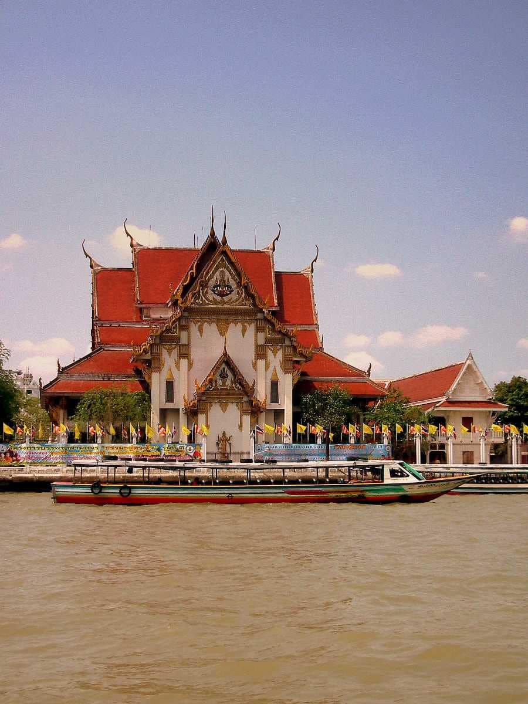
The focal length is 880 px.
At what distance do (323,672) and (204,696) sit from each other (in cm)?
180

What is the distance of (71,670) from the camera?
11711 millimetres

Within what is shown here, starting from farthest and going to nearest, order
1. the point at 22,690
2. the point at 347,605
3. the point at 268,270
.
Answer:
1. the point at 268,270
2. the point at 347,605
3. the point at 22,690

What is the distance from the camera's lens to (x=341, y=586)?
17.2m

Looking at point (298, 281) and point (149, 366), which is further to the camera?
point (298, 281)

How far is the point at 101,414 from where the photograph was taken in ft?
150

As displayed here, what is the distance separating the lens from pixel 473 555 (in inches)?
838

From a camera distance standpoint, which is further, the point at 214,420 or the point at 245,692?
the point at 214,420

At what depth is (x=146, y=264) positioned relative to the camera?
55.1 meters

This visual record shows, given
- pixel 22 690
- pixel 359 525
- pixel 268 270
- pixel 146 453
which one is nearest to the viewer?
pixel 22 690

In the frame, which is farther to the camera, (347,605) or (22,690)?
(347,605)

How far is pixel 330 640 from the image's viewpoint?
13.3 metres

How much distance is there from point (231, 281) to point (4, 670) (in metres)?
37.1

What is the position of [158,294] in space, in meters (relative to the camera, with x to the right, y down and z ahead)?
(-6.38, -3.46, 53.44)

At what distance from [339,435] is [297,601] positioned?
110 ft

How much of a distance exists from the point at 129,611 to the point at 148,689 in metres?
4.00

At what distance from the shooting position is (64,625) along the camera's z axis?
1405 centimetres

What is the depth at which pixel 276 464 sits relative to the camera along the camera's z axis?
36781 mm

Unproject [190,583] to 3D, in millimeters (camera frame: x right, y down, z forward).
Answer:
(-1432, 4537, 17297)

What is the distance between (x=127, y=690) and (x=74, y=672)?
1033mm

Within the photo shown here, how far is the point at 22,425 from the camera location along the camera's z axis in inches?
3142

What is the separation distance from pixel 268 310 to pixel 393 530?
2821 centimetres

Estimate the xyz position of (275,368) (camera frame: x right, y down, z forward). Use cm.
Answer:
(62, 88, 4812)
